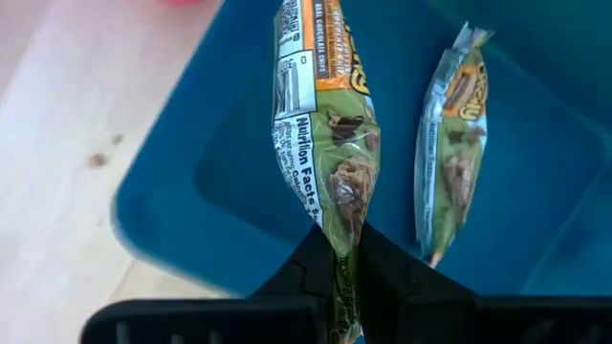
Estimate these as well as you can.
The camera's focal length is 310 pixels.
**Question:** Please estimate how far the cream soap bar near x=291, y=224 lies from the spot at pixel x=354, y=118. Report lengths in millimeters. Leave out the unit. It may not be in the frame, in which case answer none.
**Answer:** none

**Question:** Measure how far the spot at pixel x=379, y=278 and the green-and-orange granola bar near x=326, y=124 are from each other. Report lengths in millimeters. Leave out the unit. It may not be in the frame, in which case answer none.
**Answer:** 43

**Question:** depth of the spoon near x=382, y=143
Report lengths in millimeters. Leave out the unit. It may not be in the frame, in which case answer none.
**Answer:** none

